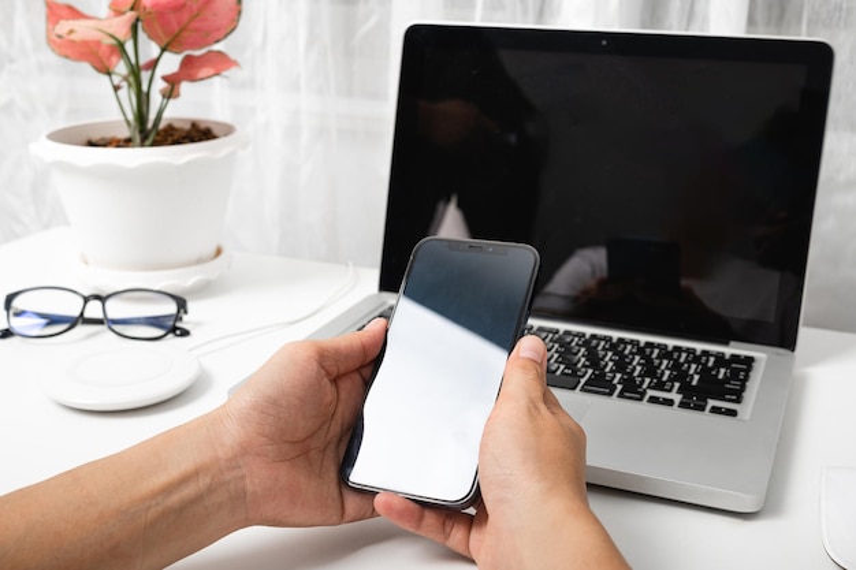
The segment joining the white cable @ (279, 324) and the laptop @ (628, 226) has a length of 10 in.
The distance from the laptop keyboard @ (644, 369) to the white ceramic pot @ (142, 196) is 15 in.
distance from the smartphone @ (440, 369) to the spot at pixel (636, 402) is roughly 5 in
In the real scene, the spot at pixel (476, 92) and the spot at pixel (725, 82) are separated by 7 in, point to point.
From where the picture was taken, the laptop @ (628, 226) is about 40 in away.
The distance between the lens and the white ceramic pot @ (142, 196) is 41 in.
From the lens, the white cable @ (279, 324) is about 41 in away.
